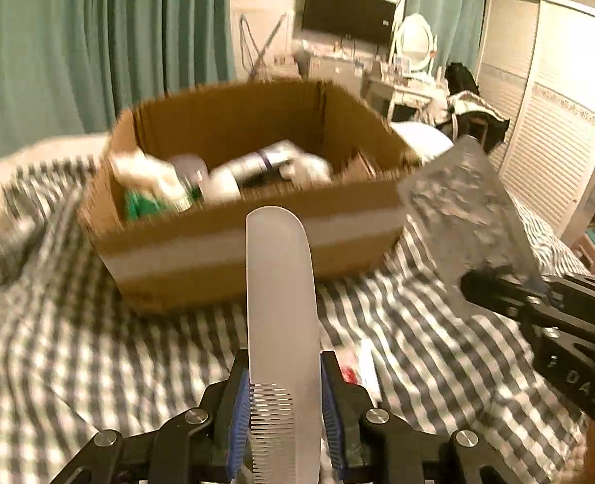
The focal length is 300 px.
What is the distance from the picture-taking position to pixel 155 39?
1643 millimetres

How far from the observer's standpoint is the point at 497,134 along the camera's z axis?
1.608m

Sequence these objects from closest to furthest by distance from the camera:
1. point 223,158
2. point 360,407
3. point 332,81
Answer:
point 360,407 → point 332,81 → point 223,158

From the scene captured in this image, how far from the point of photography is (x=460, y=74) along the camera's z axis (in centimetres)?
208.0

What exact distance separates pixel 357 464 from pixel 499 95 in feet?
9.700

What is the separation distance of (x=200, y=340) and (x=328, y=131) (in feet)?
1.007

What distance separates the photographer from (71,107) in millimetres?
1219

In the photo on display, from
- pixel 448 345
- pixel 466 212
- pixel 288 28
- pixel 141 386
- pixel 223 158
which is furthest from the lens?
pixel 288 28

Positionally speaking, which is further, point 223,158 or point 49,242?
point 223,158

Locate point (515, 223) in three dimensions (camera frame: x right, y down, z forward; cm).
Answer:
(11.0, -1.3, 12.5)

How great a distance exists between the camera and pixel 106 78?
64.40 inches

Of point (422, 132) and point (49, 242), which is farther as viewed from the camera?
point (422, 132)

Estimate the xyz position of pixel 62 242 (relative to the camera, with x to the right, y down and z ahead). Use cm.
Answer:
(-25.8, -1.0, 26.0)

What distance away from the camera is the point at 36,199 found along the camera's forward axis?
23.6 cm

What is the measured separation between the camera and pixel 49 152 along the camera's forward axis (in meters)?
0.467

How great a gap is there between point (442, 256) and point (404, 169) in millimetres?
110

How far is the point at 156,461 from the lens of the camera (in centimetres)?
5.2

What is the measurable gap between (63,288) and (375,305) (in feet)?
1.010

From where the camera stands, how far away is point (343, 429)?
2.79 inches

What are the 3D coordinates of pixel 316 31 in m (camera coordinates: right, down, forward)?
(0.157, -1.577, 1.850)

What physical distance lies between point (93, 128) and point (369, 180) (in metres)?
2.114

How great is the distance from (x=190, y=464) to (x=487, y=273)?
0.161 meters
